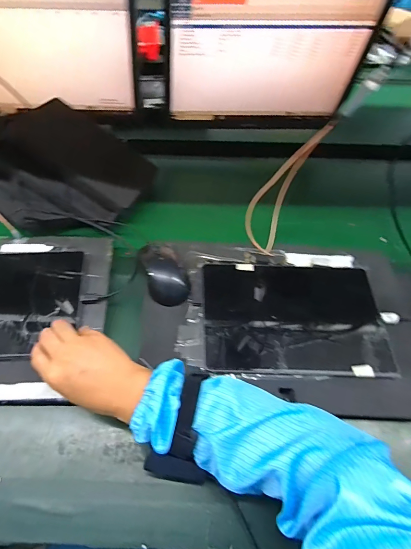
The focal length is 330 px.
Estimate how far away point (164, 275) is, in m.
0.50
